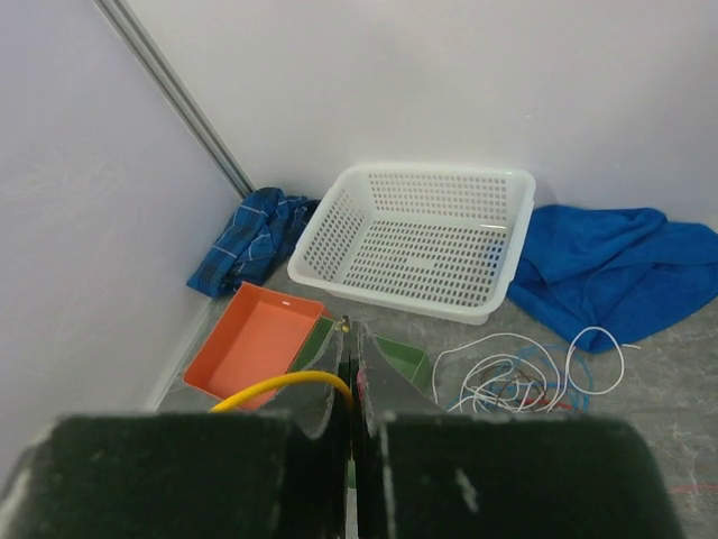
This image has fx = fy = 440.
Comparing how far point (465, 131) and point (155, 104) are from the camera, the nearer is point (465, 131).
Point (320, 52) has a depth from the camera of 0.642 m.
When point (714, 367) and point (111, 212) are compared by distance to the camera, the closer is point (714, 367).
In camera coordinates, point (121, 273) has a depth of 0.774 m.
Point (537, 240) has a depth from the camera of 0.681 m.
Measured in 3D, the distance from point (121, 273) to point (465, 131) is 0.630 m.
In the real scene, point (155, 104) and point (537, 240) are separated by 0.703 m, point to point.
